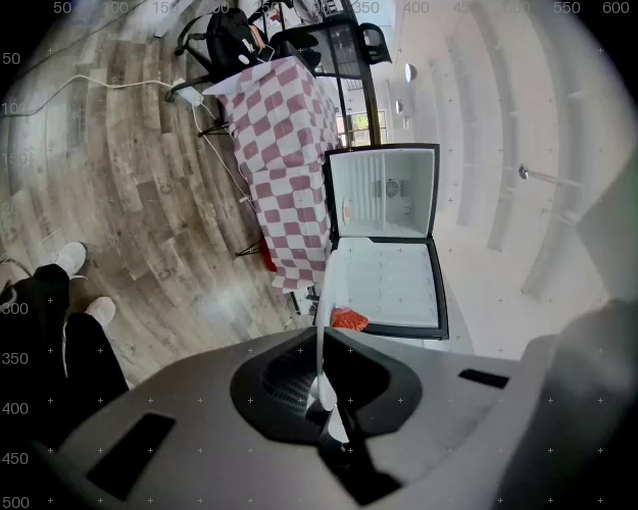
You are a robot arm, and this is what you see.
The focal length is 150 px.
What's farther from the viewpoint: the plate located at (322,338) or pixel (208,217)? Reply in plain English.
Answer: That would be pixel (208,217).
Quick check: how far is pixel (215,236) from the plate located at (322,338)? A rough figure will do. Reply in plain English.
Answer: 1071 mm
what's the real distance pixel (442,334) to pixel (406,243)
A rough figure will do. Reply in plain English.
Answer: ~371 mm
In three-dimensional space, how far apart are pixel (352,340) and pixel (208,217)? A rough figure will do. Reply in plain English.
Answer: The distance is about 1080 mm.
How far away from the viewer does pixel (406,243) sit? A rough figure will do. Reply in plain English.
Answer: Maybe 592 mm.
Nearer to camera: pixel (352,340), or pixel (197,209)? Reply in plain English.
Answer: That would be pixel (352,340).
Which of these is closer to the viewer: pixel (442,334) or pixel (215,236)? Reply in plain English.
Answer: Pixel (442,334), I think.
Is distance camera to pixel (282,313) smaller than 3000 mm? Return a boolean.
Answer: True
